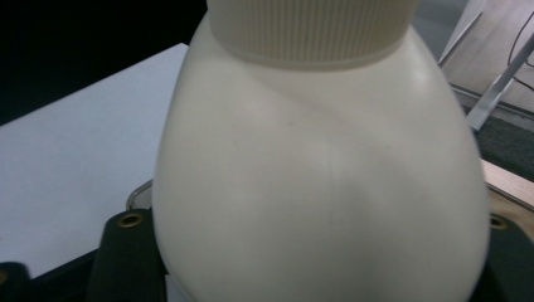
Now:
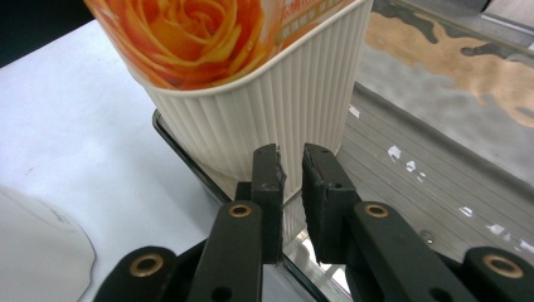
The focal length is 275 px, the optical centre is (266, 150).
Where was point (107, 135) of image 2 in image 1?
[82, 203]
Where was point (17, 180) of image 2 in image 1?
out of view
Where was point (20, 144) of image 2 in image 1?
out of view
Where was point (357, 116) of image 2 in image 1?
hidden
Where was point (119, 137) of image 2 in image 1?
[93, 206]
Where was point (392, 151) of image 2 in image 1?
hidden
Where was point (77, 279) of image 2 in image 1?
out of view
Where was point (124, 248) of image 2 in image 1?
out of view
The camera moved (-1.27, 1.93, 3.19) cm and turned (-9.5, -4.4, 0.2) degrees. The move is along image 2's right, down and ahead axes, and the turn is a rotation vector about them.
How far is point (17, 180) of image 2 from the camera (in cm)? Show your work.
In image 1: out of view, so can't triangulate
Depth by eye: about 21.1 cm
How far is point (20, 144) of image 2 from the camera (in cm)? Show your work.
In image 1: out of view, so can't triangulate
Depth by eye: about 23.0 cm
